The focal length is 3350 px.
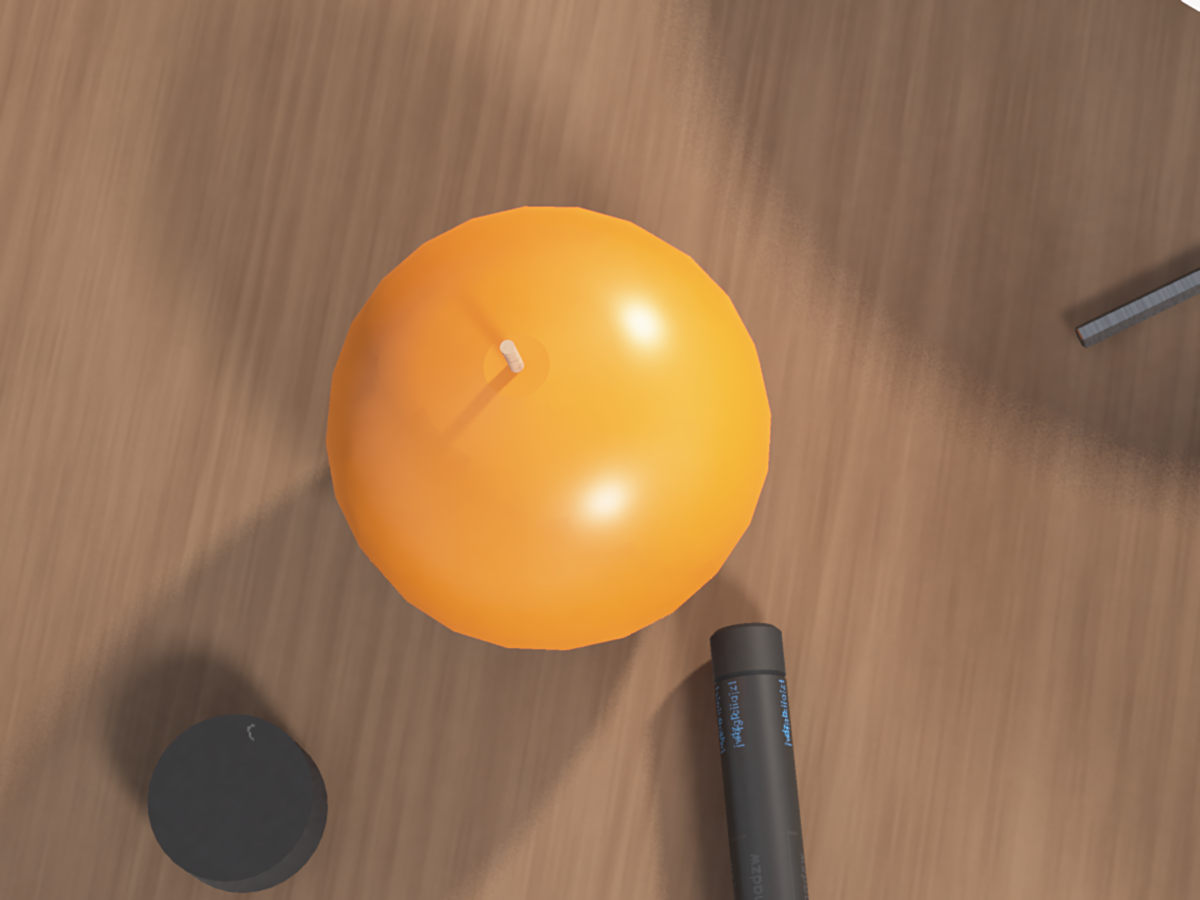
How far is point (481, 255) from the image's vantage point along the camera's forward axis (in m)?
0.589

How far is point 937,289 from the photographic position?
64.9 cm

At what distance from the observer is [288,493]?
2.147ft

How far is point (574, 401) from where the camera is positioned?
574 millimetres

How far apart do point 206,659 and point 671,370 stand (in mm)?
124

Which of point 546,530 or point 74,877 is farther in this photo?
point 74,877

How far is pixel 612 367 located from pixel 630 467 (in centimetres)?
1.8

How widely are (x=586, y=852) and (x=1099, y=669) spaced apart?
10.2 cm

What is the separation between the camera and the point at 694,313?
0.589 metres

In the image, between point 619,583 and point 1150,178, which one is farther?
point 1150,178

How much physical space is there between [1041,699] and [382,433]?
13.6cm

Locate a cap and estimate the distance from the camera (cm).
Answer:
(237, 803), 62.4 cm

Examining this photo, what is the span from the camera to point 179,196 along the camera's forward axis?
26.61 inches

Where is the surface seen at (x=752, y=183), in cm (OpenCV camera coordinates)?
(3.0, -5.3, 66.0)

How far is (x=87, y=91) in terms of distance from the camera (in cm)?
68.5

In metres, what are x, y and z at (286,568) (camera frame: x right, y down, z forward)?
(-0.061, 0.023, 0.650)

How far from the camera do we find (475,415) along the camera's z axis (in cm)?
57.6

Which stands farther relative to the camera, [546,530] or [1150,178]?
[1150,178]
